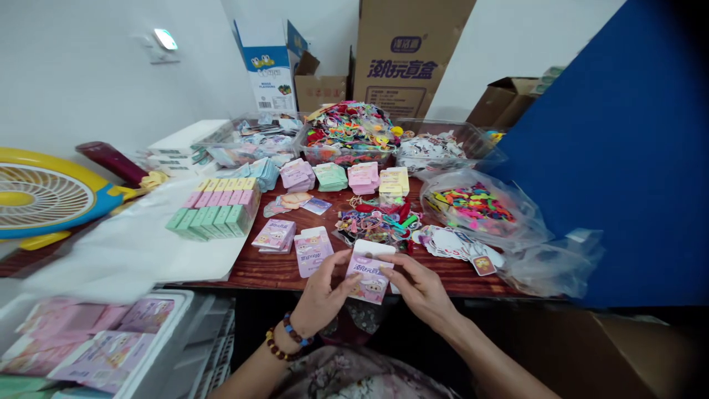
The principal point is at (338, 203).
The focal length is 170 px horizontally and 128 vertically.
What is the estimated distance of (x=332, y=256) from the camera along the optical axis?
0.856 feet

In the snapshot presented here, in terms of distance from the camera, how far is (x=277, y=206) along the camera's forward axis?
20.50 inches

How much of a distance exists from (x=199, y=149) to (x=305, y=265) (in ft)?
2.060

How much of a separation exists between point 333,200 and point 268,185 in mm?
225

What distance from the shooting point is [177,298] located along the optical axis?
421mm

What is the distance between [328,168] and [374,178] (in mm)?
167

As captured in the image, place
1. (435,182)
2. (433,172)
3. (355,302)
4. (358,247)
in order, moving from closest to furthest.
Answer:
(358,247) → (435,182) → (433,172) → (355,302)

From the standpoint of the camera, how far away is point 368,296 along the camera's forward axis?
271 millimetres

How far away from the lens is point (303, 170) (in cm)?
54.9

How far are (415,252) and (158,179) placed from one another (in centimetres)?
82.9

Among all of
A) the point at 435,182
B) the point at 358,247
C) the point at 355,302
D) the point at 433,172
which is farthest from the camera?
the point at 355,302

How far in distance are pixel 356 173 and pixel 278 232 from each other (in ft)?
1.047

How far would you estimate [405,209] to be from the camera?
1.499 feet

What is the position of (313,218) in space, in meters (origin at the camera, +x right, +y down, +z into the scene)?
(-0.072, 0.055, 0.491)

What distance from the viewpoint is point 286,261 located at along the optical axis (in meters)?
0.395

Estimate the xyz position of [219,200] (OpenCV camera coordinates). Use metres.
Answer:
(-0.290, -0.010, 0.424)

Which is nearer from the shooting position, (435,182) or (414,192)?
(435,182)

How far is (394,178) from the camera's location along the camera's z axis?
0.538 metres

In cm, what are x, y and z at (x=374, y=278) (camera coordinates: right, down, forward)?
(5.5, 15.3, 26.9)

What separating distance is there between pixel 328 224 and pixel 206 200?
31.0cm

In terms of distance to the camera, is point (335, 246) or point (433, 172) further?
point (433, 172)

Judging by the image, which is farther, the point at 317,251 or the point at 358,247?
the point at 317,251

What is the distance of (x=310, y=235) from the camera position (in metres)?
0.443
